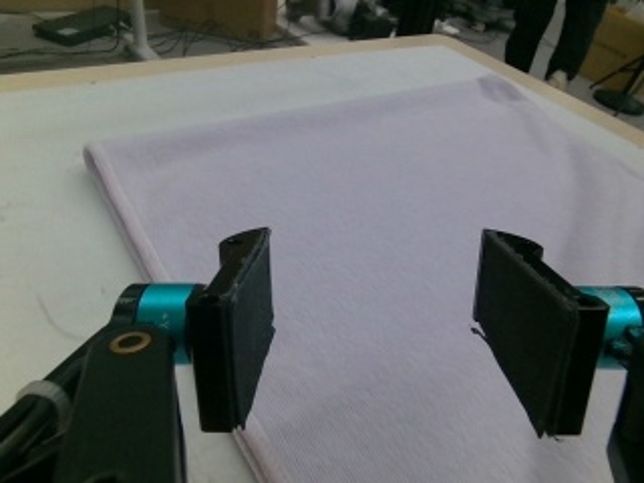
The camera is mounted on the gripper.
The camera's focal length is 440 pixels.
the spot at (329, 407) to the towel located at (379, 151) straight line (millimetres)	199
the spot at (318, 325) to the spot at (640, 137) straight line (millimetres)	461
the spot at (479, 433) to the spot at (592, 81) straight line (millimetres)	2925
the spot at (351, 190) to the spot at (276, 63) straight line (millimetres)	194
the spot at (592, 81) depth (from camera) (millimetres)	2468
camera range to the towel located at (379, 151) (millimetres)	315
